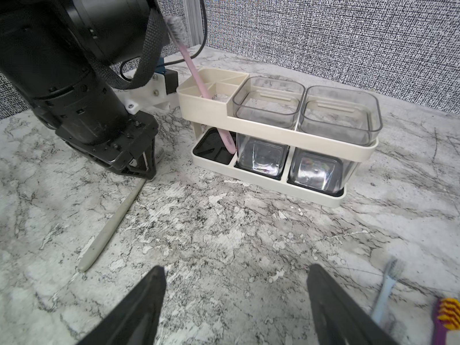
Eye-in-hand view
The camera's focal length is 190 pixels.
What depth would a depth sensor at the camera report for the blue brush seen at (385,289)? Use inches.
The blue brush seen at (385,289) sits about 7.5 inches away.
Is the purple brush seen at (445,319) found on the right side of the jaws from the camera's view? Reply YES or NO.
YES
On which side, left or right, of the fingers is the blue brush seen at (385,289)?
Easy: right.
how far should the hand go to the side and up or down to be in front of the holder seen at (266,126)
Use inches.
Shift 1.2 inches to the right and 1.3 inches up.
I'd like the distance from the camera to the holder seen at (266,126). Use inches.
The depth is 8.3 inches.
